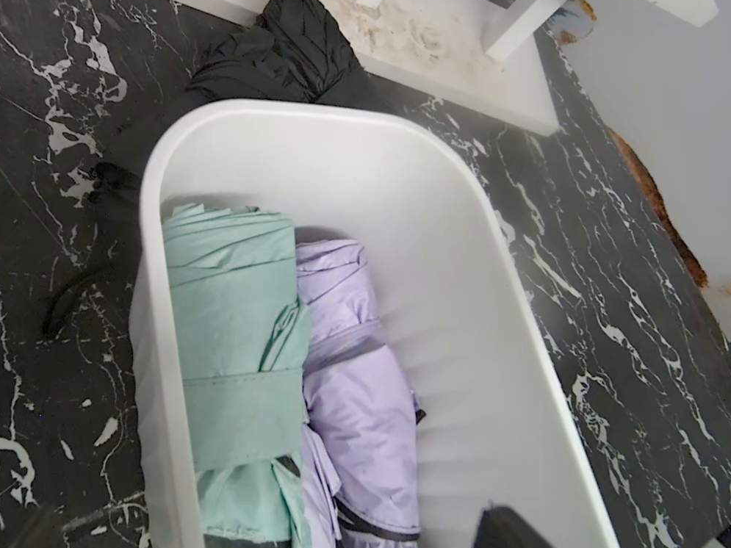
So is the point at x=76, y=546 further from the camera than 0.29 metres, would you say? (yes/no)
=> No
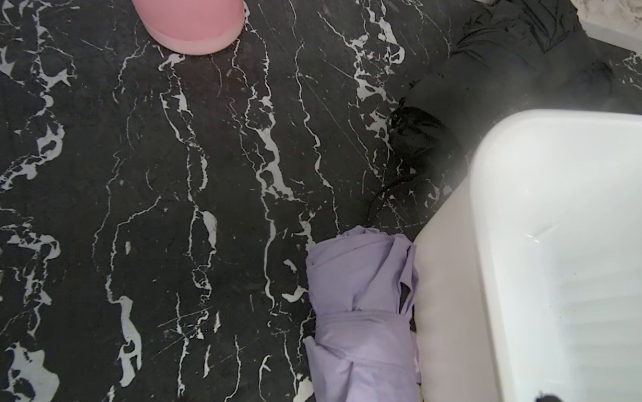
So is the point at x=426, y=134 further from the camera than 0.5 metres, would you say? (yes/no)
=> No
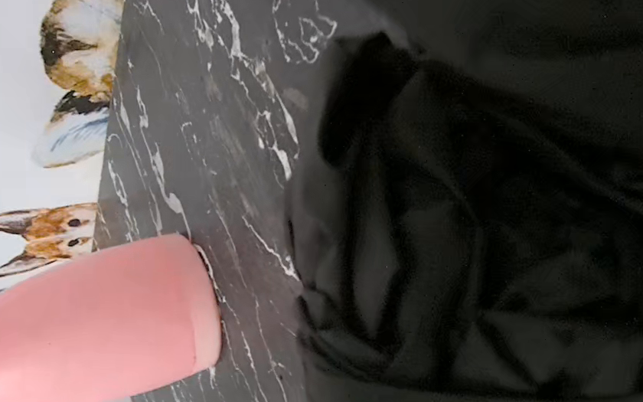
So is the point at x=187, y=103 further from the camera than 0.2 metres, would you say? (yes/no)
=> Yes
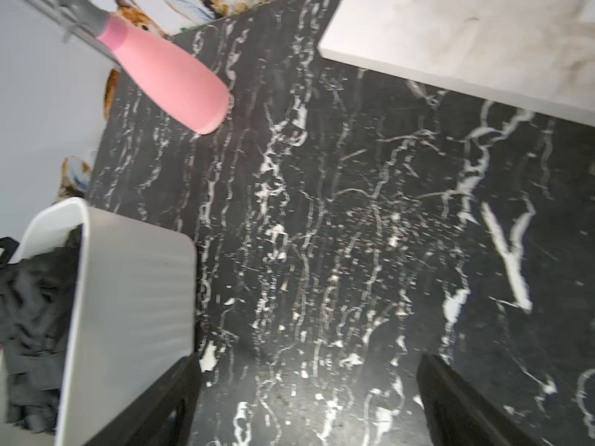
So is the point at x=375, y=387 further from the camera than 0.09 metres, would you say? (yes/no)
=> Yes
